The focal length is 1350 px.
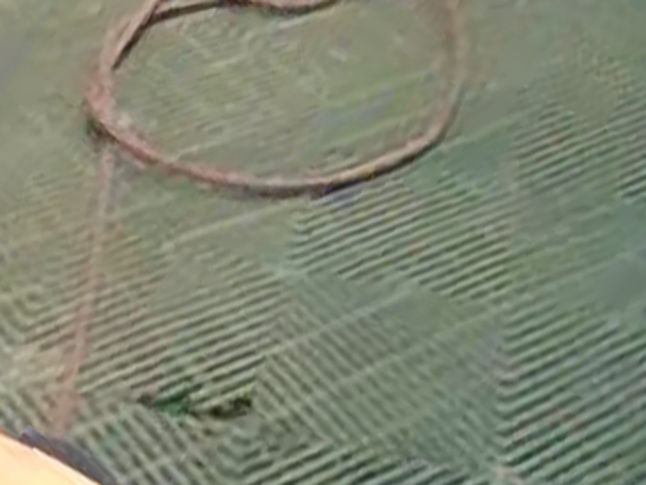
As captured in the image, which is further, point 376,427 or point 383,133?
point 383,133

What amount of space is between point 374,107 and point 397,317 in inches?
12.48

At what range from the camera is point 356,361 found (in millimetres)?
1158

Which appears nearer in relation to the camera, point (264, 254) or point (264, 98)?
point (264, 254)

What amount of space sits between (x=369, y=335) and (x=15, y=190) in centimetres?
36.9

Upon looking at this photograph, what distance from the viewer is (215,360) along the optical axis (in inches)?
44.60

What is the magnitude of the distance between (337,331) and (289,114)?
33.2cm

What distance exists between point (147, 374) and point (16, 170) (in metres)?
0.306

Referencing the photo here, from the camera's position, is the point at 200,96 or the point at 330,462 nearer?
the point at 330,462

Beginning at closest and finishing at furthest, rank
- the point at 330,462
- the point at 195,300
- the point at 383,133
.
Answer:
the point at 330,462 < the point at 195,300 < the point at 383,133

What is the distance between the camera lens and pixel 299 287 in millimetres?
1208

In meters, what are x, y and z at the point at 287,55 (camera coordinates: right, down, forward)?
(-0.040, -0.211, 1.525)

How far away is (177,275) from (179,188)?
0.118 m

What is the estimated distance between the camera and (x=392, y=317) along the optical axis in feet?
3.954

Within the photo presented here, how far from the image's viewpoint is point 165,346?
113.0 centimetres

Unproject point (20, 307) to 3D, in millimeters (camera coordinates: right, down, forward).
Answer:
(-257, 55, 1145)

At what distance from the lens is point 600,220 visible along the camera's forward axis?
4.187 feet

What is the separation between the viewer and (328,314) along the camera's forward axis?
47.10 inches

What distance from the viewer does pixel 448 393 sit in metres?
1.147

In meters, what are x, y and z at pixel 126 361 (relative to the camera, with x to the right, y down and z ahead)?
(-0.163, 0.099, 1.120)

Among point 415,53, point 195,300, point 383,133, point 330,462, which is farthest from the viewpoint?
point 415,53

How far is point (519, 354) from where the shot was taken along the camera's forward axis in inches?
48.74

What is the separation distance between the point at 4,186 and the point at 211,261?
0.222 meters
